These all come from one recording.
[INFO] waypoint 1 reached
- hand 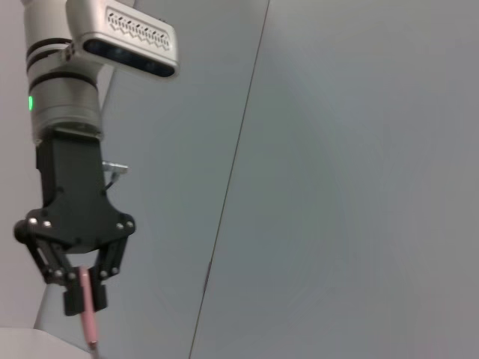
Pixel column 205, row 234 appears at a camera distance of 0.721 m.
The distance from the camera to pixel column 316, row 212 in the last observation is 0.632 m.
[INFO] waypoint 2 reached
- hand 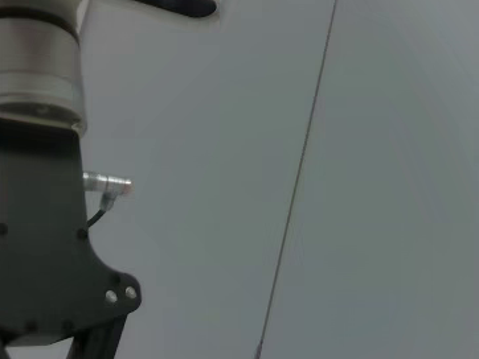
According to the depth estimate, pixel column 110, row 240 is 0.853 m from the camera.
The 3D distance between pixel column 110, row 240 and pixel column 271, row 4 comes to 0.297 m.
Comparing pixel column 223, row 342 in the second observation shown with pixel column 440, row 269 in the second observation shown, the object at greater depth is pixel column 223, row 342 in the second observation shown.
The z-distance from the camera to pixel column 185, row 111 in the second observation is 0.849 m.
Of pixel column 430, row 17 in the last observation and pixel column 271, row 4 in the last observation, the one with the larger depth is pixel column 271, row 4 in the last observation.
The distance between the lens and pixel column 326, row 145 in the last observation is 0.725 m.
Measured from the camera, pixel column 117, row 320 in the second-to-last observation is 0.767 m away.
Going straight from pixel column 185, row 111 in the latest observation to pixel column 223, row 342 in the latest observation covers 0.256 m.
